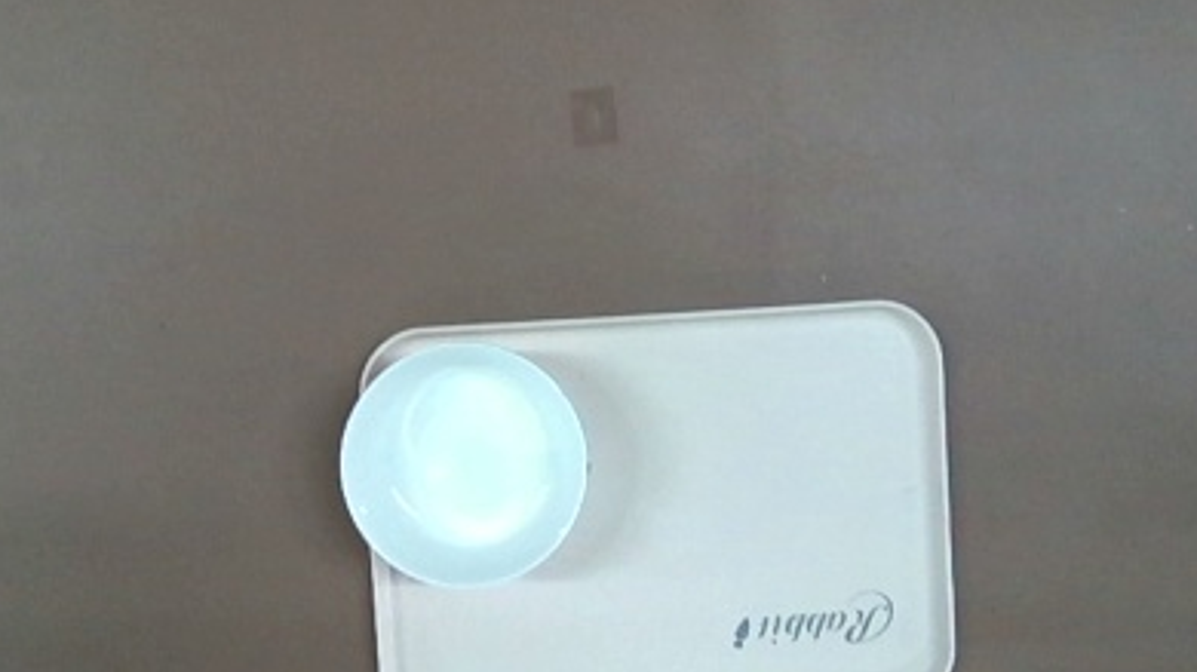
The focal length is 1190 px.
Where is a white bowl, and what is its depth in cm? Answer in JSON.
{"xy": [468, 440], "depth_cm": 60.8}
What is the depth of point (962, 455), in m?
0.634
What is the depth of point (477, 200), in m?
0.624
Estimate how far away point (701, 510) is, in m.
0.631
